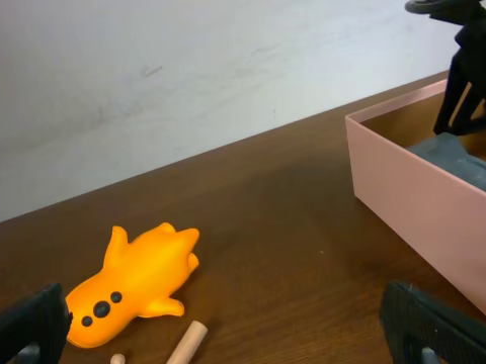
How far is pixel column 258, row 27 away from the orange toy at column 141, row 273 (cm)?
Looks like 44.0 cm.

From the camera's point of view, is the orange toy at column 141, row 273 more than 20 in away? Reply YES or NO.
NO

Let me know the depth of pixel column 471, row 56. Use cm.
I'd say 25.1 cm.

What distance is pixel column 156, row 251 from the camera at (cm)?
Looks like 31.5 cm.

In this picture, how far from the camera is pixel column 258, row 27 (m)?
Looks like 0.549 m.

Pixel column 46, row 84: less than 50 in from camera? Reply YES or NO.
YES

